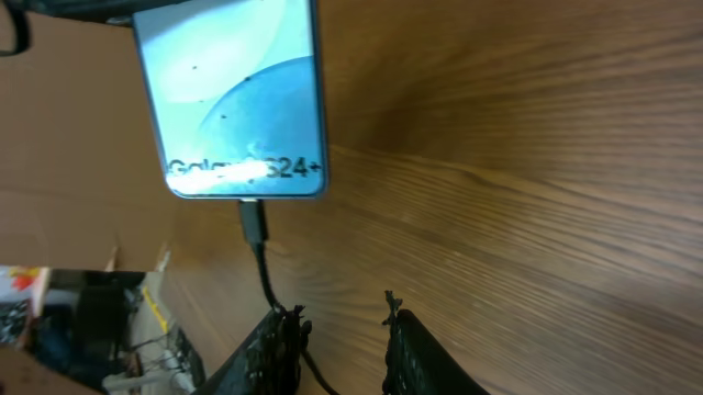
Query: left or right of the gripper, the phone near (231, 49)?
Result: Hmm, left.
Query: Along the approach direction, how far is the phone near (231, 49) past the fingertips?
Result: Looks like 7.5 cm.
